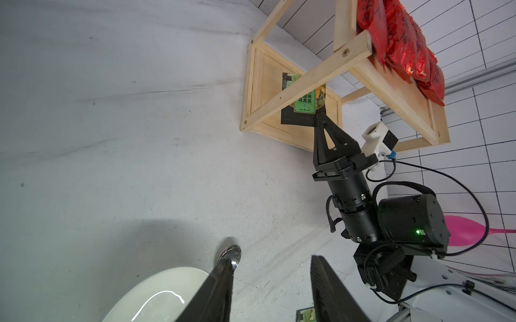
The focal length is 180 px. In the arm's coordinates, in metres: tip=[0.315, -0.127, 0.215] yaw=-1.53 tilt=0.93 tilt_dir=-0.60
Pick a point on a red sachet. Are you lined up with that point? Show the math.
Red sachet: pixel (371, 20)
Where the gripper would land, going straight down: (176, 228)
Error right in the image ≈ 0.096 m
Error up in the image ≈ 0.185 m
Image right, in the arm's axes = (cos(yaw), sin(yaw)) = (cos(-1.53), sin(-1.53)) = (0.041, -0.999)
Image up, in the arm's axes = (-sin(yaw), cos(yaw)) = (0.999, 0.041)
Move = error right × image right + error up × image up = 0.096 × (0.041, -0.999) + 0.185 × (0.999, 0.041) = (0.189, -0.088) m
Goal = tip + move = (0.315, -0.127) + (0.189, -0.088) = (0.504, -0.215) m
Distance to move = √(0.189² + (-0.088)²) = 0.208 m
Lined up (within 0.02 m)? 0.208 ≥ 0.02, so no
